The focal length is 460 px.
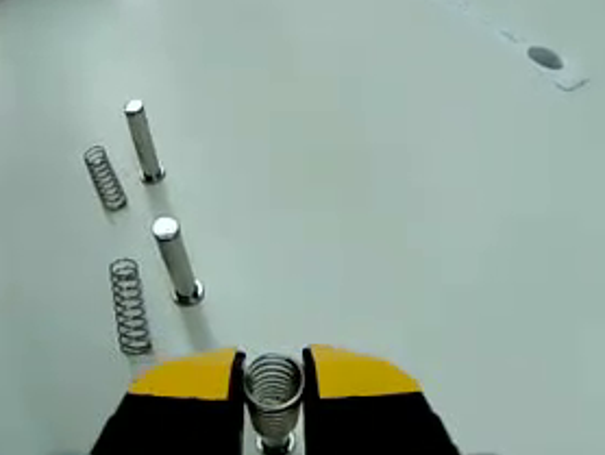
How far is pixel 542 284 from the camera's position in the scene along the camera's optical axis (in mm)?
242

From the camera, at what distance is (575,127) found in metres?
0.33

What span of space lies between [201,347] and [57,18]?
43.9 cm

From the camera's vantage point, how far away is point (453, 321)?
231 mm

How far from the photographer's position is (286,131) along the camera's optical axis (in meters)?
0.32

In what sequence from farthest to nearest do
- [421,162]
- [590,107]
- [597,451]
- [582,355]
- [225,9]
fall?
[225,9] > [590,107] > [421,162] > [582,355] > [597,451]

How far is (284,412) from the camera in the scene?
0.11 m

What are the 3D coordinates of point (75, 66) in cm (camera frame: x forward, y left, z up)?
(37.4, 21.5, 14.4)

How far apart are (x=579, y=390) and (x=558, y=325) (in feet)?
0.14

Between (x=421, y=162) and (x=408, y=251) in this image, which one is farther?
(x=421, y=162)

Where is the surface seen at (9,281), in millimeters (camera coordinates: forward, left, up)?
(233, 171, -41)

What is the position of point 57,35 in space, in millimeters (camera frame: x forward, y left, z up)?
(414, 266, 197)

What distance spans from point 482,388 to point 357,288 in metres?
0.09

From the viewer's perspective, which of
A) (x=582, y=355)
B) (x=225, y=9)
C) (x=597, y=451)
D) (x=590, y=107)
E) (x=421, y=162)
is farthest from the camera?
(x=225, y=9)

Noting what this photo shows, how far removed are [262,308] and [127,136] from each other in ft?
0.56

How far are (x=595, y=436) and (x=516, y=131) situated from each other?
0.761 ft

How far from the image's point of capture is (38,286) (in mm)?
233

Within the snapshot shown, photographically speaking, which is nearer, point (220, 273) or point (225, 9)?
point (220, 273)

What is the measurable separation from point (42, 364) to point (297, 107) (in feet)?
0.81

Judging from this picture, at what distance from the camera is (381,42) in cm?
40.1

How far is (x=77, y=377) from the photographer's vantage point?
0.669 ft

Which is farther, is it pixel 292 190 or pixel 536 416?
pixel 292 190

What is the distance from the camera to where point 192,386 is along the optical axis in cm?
9.0
